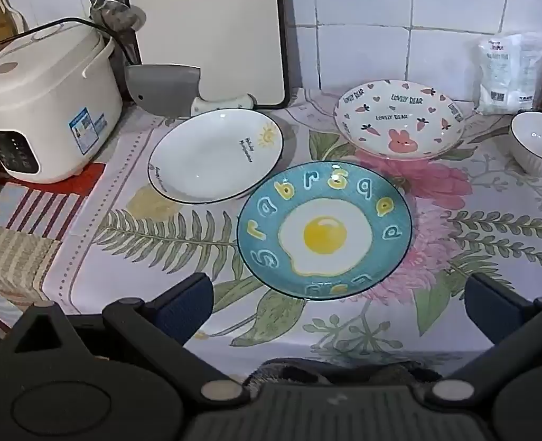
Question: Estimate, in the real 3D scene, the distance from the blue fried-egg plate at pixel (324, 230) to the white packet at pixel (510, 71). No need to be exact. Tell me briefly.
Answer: Estimated: 399 mm.

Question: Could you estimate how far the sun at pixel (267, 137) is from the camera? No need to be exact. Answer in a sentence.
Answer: The camera is 586 mm from the sun at pixel (267, 137).

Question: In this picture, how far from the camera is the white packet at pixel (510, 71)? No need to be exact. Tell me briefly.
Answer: Estimated at 512 mm.

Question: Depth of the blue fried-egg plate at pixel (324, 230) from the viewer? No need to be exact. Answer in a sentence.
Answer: I'd say 478 mm.

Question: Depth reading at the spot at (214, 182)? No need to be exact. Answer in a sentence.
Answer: The spot at (214, 182) sits about 566 mm away.

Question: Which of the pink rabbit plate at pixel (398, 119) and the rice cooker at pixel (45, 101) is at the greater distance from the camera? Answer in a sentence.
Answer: That would be the pink rabbit plate.

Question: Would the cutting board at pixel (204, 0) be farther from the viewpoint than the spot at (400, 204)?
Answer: Yes.

